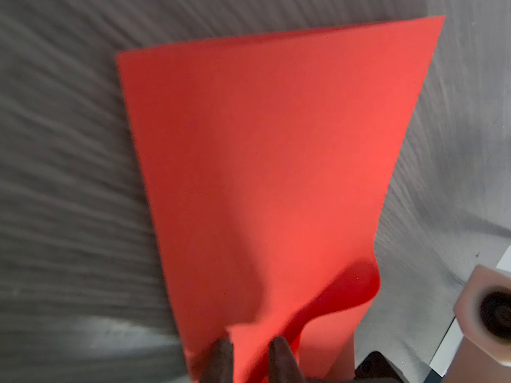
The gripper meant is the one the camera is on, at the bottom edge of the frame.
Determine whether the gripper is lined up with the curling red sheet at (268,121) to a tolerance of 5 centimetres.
Nope

